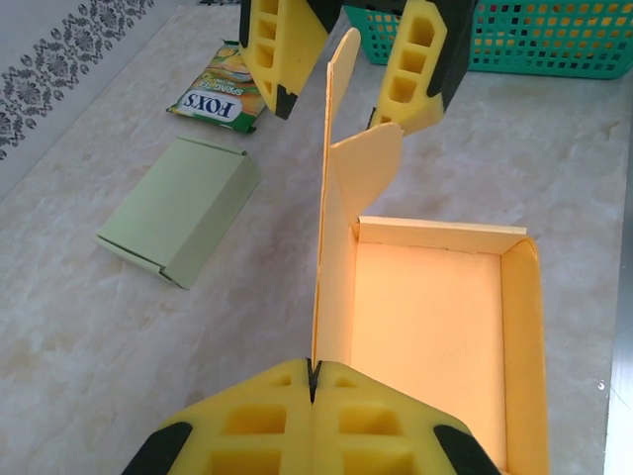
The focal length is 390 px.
Input: How about the paper box at 179,212, does it exceed 19 centimeters across?
A. No
B. Yes
Output: A
Input: Let me know the depth of the paper box at 179,212.
A. 10.6 centimeters
B. 20.2 centimeters
C. 38.5 centimeters
Output: C
